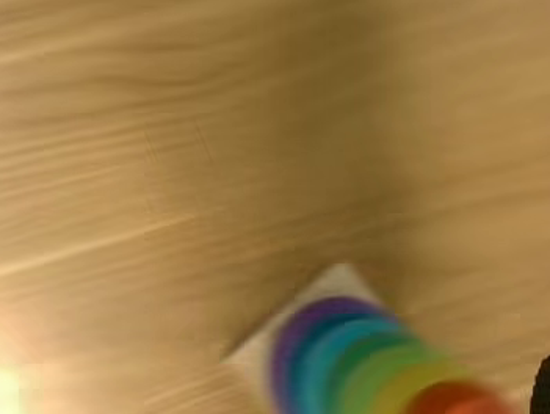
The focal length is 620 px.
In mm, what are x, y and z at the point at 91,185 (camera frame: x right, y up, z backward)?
(-99, 12, -326)

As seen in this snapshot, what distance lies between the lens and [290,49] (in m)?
0.356

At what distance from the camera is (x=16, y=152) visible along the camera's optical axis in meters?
0.317

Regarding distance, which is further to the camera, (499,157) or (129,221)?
(499,157)

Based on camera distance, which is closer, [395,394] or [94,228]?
[395,394]

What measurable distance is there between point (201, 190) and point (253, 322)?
0.258ft

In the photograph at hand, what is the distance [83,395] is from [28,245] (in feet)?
0.276

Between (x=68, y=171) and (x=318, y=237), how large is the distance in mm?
144

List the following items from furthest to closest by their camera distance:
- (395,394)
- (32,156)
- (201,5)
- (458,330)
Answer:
(458,330)
(201,5)
(32,156)
(395,394)

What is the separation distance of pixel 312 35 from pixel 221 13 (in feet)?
0.180

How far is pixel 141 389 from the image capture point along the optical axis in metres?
0.328

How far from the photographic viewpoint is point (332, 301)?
32.0 cm

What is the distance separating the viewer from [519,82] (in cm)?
39.1

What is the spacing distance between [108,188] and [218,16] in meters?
0.116

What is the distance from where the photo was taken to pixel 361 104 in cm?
36.5

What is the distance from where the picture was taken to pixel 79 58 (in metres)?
0.327

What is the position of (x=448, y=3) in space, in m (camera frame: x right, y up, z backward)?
(0.108, 0.127, -0.382)

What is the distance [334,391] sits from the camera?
25.4cm

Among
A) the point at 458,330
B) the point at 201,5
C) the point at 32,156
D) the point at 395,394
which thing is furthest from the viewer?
the point at 458,330

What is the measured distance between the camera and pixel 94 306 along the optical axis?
32.4cm

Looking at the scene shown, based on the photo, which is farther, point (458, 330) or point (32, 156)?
point (458, 330)

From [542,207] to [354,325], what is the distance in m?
0.180

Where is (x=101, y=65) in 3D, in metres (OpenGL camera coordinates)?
(-0.095, 0.078, -0.329)
